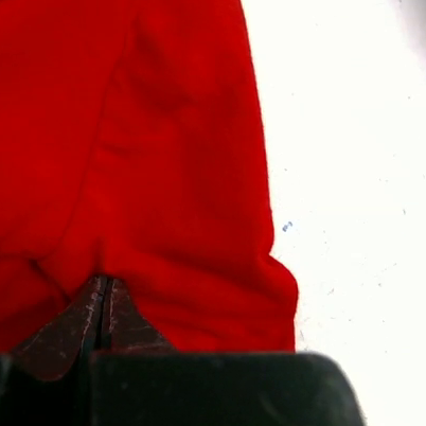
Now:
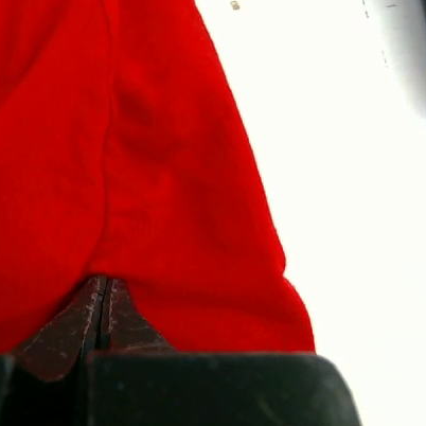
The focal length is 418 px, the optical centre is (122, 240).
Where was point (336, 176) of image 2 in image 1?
[340, 113]
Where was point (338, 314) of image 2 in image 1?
[340, 258]
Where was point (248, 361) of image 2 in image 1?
on the gripper
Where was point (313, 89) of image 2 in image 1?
[315, 20]
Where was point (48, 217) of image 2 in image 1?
[18, 123]
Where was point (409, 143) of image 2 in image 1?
[424, 85]
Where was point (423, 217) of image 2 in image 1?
out of view
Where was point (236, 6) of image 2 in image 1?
out of view
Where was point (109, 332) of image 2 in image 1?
on the gripper
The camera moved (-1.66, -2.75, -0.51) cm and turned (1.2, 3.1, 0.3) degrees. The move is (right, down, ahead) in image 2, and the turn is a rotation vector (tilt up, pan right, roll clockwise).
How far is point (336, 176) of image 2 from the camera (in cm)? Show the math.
Match in image 1: (340, 113)
Lens distortion: small
Corrected for the turn = (340, 113) rotated by (-1.2, -3.1, -0.3) degrees = (310, 125)
Parallax in y = 125 − 176 = -51 px
Pixels from centre = 125 − 240 = -115 px
Depth = (focal length × move down − pixels from centre × move ahead) ÷ parallax = (418 × (-2.75) − (-115) × (-0.51)) ÷ (-51) = (-1149.5 − 58.65) ÷ (-51) = -1208.15 ÷ (-51) = 23.7 cm
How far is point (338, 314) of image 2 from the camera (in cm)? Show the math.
Match in image 1: (340, 258)
Lens distortion: small
Corrected for the turn = (340, 258) rotated by (-1.2, -3.1, -0.3) degrees = (312, 265)
Parallax in y = 265 − 314 = -49 px
Pixels from centre = 265 − 240 = 25 px
Depth = (focal length × move down − pixels from centre × move ahead) ÷ parallax = (418 × (-2.75) − 25 × (-0.51)) ÷ (-49) = (-1149.5 − (-12.75)) ÷ (-49) = -1136.75 ÷ (-49) = 23.2 cm
